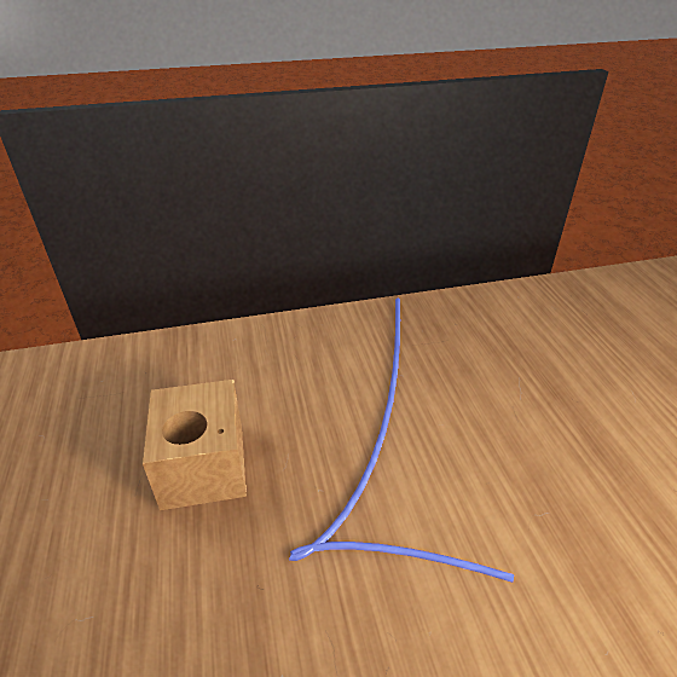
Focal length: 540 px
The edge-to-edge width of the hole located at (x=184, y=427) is 3.4cm.
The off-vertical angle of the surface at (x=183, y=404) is 90°.
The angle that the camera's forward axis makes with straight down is 51°.
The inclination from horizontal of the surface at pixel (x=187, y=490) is 90°.
